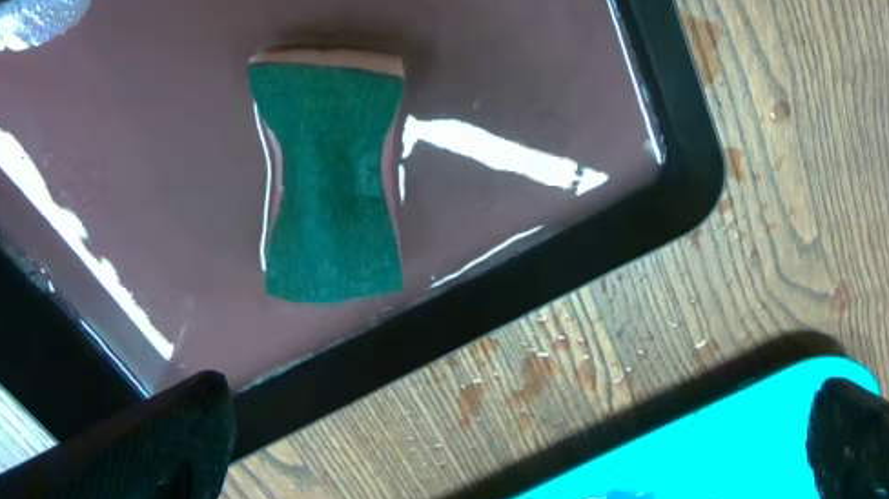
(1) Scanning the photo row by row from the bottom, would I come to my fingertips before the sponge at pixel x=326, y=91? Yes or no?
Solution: Yes
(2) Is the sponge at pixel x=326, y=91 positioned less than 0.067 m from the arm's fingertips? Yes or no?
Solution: No
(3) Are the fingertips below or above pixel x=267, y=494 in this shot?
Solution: Above
